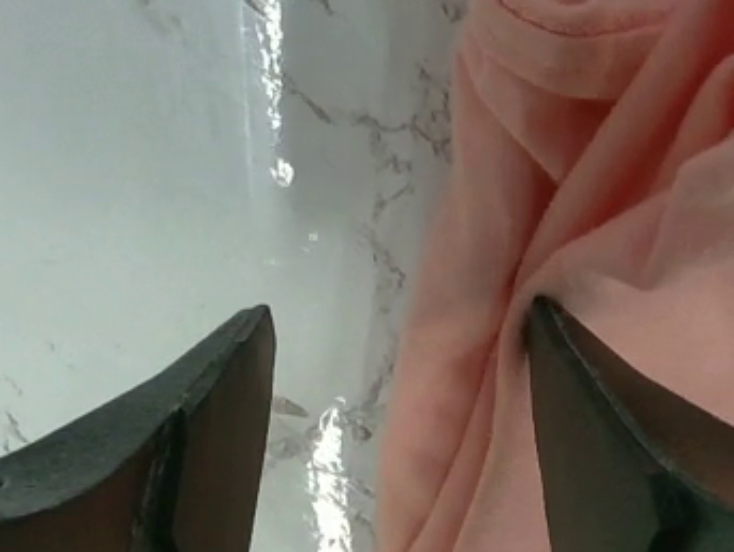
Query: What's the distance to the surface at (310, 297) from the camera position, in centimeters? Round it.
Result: Approximately 18cm
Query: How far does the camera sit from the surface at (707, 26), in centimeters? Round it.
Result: Approximately 12cm
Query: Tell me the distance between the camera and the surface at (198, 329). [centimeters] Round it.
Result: Approximately 19cm
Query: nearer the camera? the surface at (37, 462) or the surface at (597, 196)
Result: The surface at (37, 462)
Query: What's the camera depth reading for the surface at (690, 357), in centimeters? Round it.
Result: Approximately 15cm
